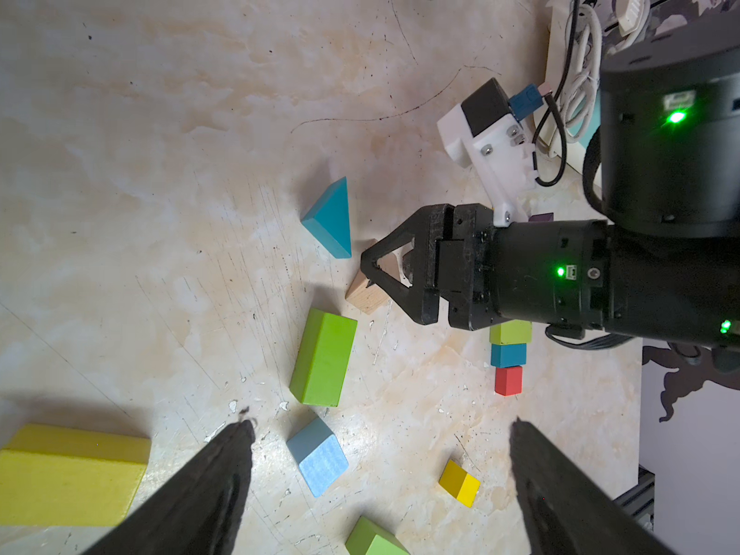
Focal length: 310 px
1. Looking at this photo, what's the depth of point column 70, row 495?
15.6 cm
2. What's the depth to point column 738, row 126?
9.3 cm
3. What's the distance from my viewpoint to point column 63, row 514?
15.5 cm
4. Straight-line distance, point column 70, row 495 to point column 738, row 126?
30.3 cm
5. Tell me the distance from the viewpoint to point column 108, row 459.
16.4 cm
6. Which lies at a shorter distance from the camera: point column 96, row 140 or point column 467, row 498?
point column 96, row 140
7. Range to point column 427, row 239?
18.3 cm
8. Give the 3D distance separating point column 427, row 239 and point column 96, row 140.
19.7 cm
